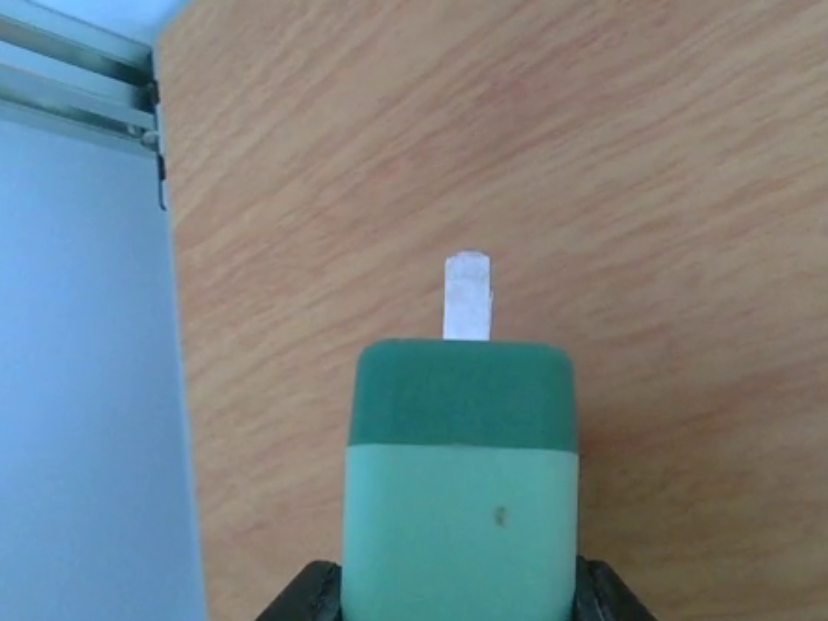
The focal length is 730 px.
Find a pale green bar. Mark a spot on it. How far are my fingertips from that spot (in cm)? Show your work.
Where the fingertips would meet: pixel (458, 599), depth ≈ 9.5 cm
Pale green bar: pixel (456, 532), depth ≈ 8.0 cm
Forward = object depth - fingertip depth = 8.0 - 9.5 = -1.5 cm
Right of the fingertips ≈ 0.0 cm
Down from the fingertips ≈ -1.3 cm
Straight-line distance = √(forward² + right² + down²) = √((-1.5)² + 0.0² + (-1.3)²) = 2.0 cm
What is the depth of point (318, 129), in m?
0.168
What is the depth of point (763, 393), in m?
0.098
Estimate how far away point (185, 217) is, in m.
0.206
